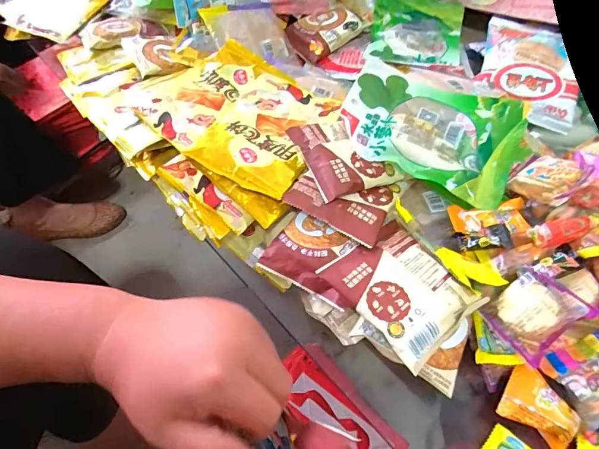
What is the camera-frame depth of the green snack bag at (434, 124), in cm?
37.0
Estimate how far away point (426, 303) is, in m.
0.296
